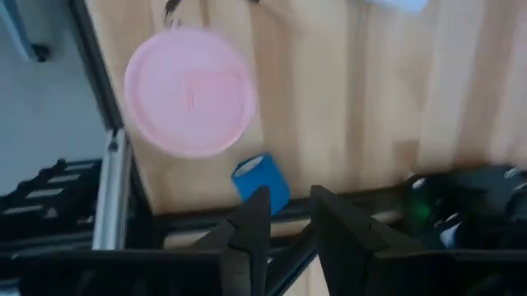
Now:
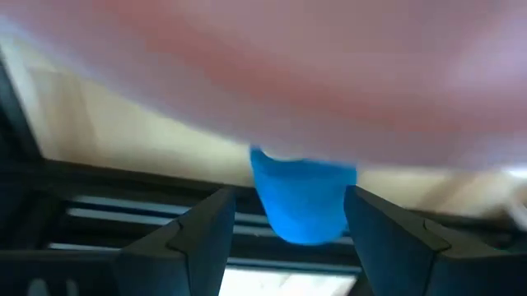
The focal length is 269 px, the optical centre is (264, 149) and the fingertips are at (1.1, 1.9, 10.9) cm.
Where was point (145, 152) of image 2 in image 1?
[192, 197]
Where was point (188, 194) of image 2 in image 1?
[217, 213]
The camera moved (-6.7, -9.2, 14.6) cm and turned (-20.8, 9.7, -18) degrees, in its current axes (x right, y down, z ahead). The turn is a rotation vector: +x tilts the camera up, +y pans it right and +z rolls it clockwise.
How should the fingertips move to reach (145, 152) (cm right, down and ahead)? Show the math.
Match in image 1: (192, 197)
Lens distortion: small
Without the rotation = (192, 197) rotated by (20.8, -9.7, 18) degrees = (142, 65)
Parallax in y = 65 − 152 = -87 px
Pixels from centre = 65 − 149 = -84 px
Depth = (focal length × move down − pixels from centre × move ahead) ÷ parallax = (269 × (-9.2) − (-84) × 14.6) ÷ (-87) = (-2474.8 − (-1226.4)) ÷ (-87) = -1248.4 ÷ (-87) = 14.3 cm
Right of the camera = (x − centre x) × depth ÷ focal length = (145 − 264) × 14.3 ÷ 269 = -6.3 cm
Down from the camera = (y − centre y) × depth ÷ focal length = (152 − 149) × 14.3 ÷ 269 = 0.2 cm
From the fingertips = (right, down, depth) − fingertips = (-6.3, 0.2, 14.3) − (1.1, 1.9, 10.9) = (-7.4, -1.7, 3.4) cm
Between the fingers? no
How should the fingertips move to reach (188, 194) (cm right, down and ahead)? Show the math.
Match in image 1: (217, 213)
Lens distortion: small
Without the rotation = (217, 213) rotated by (20.8, -9.7, 18) degrees = (166, 90)
Parallax in y = 90 − 194 = -104 px
Pixels from centre = 90 − 149 = -59 px
Depth = (focal length × move down − pixels from centre × move ahead) ÷ parallax = (269 × (-9.2) − (-59) × 14.6) ÷ (-104) = (-2474.8 − (-861.4)) ÷ (-104) = -1613.4 ÷ (-104) = 15.5 cm
Right of the camera = (x − centre x) × depth ÷ focal length = (188 − 264) × 15.5 ÷ 269 = -4.4 cm
Down from the camera = (y − centre y) × depth ÷ focal length = (194 − 149) × 15.5 ÷ 269 = 2.6 cm
From the fingertips = (right, down, depth) − fingertips = (-4.4, 2.6, 15.5) − (1.1, 1.9, 10.9) = (-5.5, 0.7, 4.6) cm
Between the fingers? no
